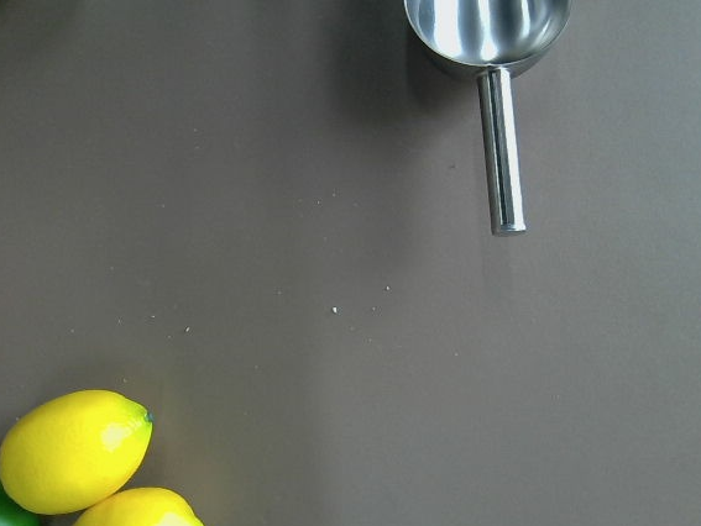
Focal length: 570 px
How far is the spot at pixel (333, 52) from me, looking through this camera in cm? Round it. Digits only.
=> 38
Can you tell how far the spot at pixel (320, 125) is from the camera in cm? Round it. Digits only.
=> 38
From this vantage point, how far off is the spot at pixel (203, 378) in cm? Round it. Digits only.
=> 38
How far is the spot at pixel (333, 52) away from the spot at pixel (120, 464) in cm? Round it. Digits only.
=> 29
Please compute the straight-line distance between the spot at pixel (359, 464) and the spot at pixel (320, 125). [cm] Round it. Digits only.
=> 22
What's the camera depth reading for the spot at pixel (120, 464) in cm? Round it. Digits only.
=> 34
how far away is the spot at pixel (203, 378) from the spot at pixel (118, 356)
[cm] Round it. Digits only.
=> 6
